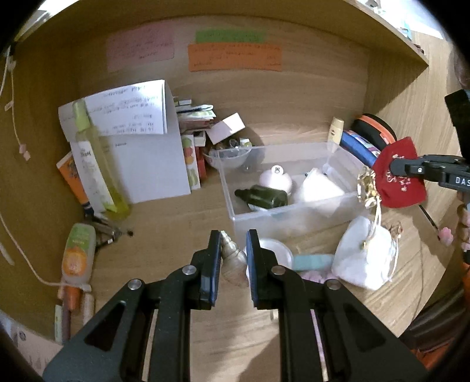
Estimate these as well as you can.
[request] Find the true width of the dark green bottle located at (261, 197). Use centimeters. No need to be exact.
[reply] 3 cm
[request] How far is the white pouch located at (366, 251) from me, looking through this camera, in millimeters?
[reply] 175 mm
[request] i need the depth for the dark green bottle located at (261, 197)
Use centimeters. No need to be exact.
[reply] 27 cm
